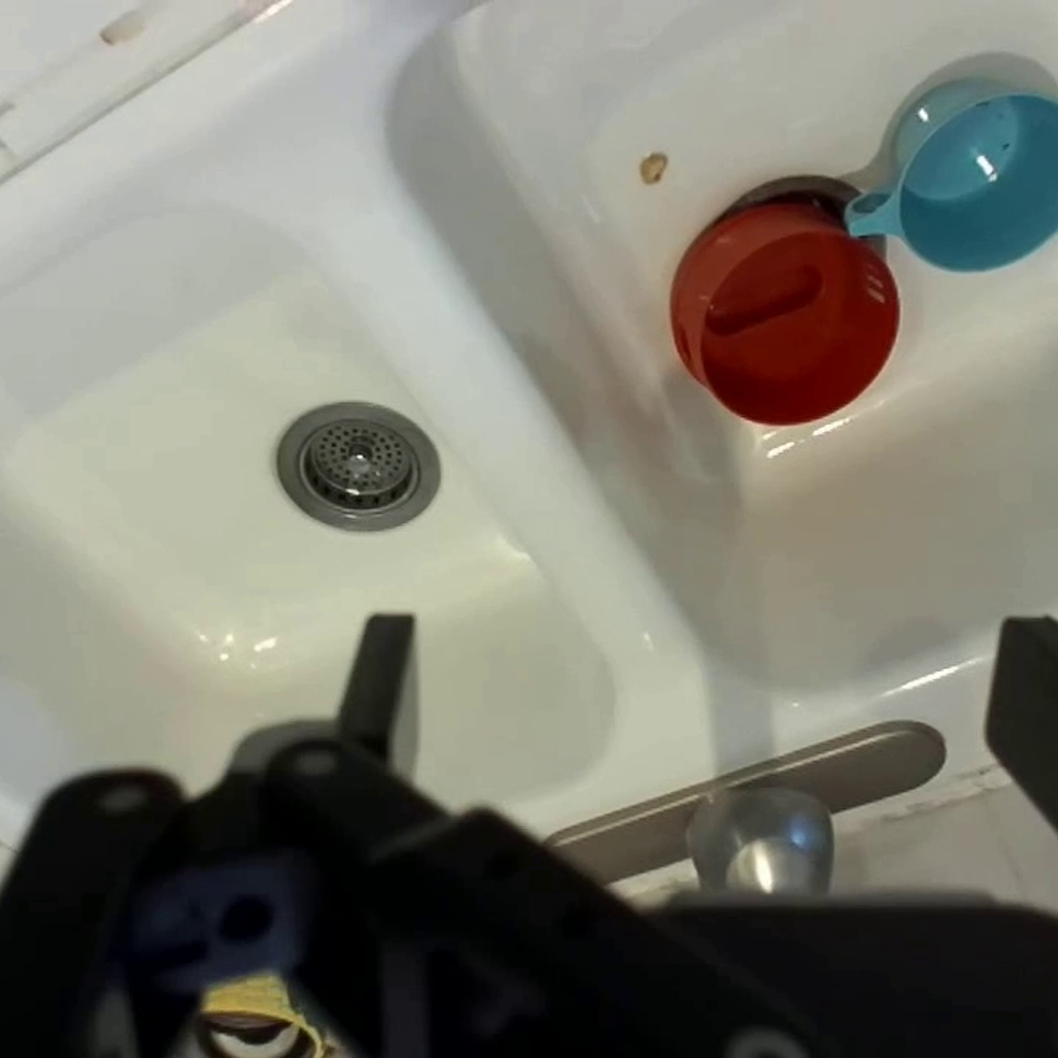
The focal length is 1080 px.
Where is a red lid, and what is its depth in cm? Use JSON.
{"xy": [783, 318], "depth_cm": 66.4}
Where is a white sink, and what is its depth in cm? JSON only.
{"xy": [520, 381], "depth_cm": 51.0}
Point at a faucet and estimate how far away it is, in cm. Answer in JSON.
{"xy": [764, 847], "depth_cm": 40.2}
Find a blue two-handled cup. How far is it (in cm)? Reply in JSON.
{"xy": [999, 182], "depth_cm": 59.8}
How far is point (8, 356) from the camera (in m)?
0.677
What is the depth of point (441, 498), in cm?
76.6
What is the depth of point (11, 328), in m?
0.663
